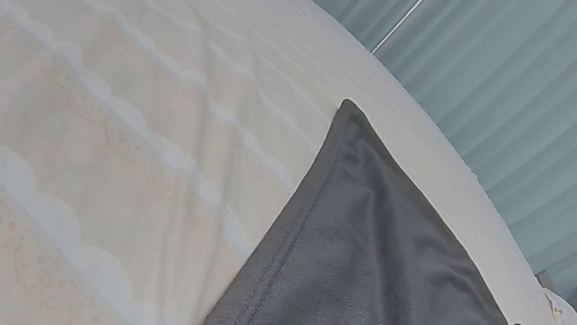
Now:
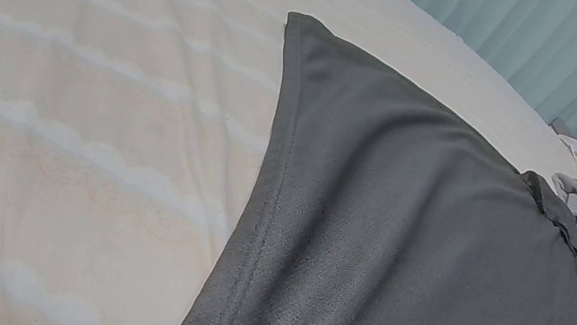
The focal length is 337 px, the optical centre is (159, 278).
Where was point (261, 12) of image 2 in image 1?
[299, 98]
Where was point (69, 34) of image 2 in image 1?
[81, 53]
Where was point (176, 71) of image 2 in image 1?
[186, 136]
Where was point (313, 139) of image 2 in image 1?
[318, 263]
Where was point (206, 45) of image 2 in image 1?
[230, 116]
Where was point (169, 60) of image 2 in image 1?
[183, 120]
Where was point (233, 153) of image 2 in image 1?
[221, 260]
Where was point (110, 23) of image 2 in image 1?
[132, 57]
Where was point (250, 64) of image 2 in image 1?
[272, 151]
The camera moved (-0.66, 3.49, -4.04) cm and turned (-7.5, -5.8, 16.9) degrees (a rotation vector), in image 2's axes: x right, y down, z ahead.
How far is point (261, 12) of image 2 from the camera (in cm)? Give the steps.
In image 1: (299, 98)
Lens distortion: too large to triangulate
Depth ≈ 29.7 cm
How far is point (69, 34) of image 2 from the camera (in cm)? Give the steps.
In image 1: (81, 53)
Lens distortion: too large to triangulate
Depth ≈ 20.8 cm
